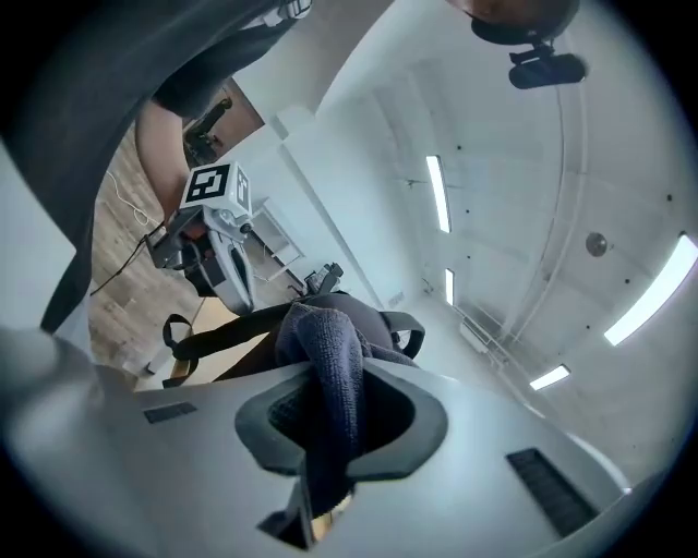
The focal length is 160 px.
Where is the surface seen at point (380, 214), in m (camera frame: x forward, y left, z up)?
(3.489, -0.762, 1.399)

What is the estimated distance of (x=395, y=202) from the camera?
3.426 m

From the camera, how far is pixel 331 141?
8.033ft

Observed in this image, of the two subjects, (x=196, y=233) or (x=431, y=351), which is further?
(x=431, y=351)

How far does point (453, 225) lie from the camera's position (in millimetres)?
2838

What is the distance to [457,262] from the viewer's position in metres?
3.328

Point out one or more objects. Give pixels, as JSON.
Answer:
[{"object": "cloth", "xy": [326, 350]}, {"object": "backpack", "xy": [375, 324]}]

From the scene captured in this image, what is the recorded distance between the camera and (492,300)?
290.8 cm

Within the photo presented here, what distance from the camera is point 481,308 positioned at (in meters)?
3.374

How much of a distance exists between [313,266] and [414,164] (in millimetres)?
2998

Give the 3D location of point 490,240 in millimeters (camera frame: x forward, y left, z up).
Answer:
(2273, -2487, 634)

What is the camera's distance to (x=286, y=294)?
9.689ft

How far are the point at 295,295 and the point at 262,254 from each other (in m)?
1.048

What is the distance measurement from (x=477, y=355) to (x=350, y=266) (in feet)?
13.641

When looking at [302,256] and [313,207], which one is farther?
[313,207]

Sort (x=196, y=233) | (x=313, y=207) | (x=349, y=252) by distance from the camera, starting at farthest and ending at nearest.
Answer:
1. (x=349, y=252)
2. (x=313, y=207)
3. (x=196, y=233)

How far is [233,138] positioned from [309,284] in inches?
118.09

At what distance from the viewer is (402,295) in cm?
514.7
